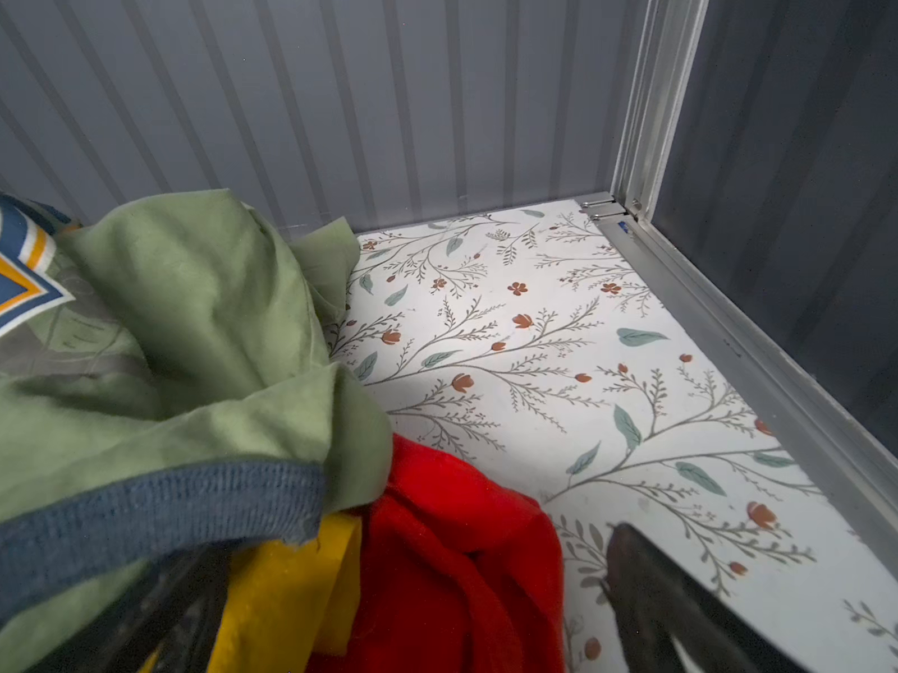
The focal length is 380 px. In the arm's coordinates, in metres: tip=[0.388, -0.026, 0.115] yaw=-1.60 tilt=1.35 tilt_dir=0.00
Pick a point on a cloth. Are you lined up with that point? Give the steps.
Cloth: pixel (459, 550)
Where the gripper would land, going straight down: (436, 623)
Gap right in the image: about 0.009 m
Gap up in the image: about 0.022 m
Image right, in the arm's axes = (cos(yaw), sin(yaw)) = (cos(-1.60), sin(-1.60)) = (-0.029, -1.000)
Image up, in the arm's axes = (-sin(yaw), cos(yaw)) = (1.000, -0.029)
Move = gap right * image right + gap up * image up = 0.009 * (-0.029, -1.000) + 0.022 * (1.000, -0.029) = (0.022, -0.010) m
Goal = tip + move = (0.388, -0.026) + (0.022, -0.010) = (0.410, -0.036) m
Distance to move = sqrt(0.022^2 + (-0.010)^2) = 0.024 m
Lined up (within 0.02 m)? 0.024 >= 0.02, so no
